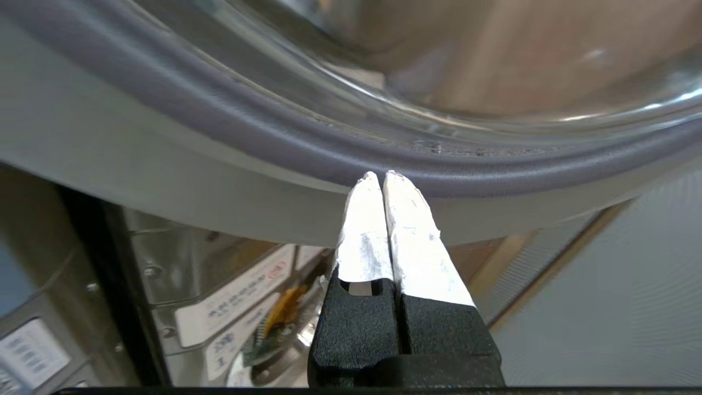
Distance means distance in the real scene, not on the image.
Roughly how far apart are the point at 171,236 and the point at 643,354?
81.7 centimetres

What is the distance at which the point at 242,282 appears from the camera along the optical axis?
1.678 ft

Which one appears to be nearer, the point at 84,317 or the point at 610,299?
the point at 84,317

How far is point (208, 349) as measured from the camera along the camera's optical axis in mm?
546

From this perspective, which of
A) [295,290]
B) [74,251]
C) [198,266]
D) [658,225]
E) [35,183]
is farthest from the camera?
[295,290]

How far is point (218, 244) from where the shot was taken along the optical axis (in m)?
0.41

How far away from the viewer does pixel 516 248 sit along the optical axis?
74.3 cm

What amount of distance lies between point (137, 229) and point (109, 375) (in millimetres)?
216

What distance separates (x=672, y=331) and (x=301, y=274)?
0.66 m

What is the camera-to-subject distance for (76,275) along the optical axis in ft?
1.02

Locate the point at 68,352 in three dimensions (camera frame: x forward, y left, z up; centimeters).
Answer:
(32.7, 26.2, -14.2)

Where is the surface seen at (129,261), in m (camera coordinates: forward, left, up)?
(0.358, 0.224, -0.064)

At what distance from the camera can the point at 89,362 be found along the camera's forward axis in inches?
14.30

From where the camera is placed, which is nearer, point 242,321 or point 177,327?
point 177,327

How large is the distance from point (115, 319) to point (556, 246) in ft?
2.34

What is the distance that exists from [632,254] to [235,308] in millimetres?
661

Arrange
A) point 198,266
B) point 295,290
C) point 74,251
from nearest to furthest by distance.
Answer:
point 74,251
point 198,266
point 295,290

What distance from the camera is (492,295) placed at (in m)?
0.84

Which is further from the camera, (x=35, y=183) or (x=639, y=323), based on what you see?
(x=639, y=323)

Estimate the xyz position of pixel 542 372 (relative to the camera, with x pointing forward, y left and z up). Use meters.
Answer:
(0.832, -0.445, -0.409)

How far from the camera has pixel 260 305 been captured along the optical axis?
0.61 m

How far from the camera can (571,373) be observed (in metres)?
0.78

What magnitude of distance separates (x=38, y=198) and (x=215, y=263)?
20.0cm
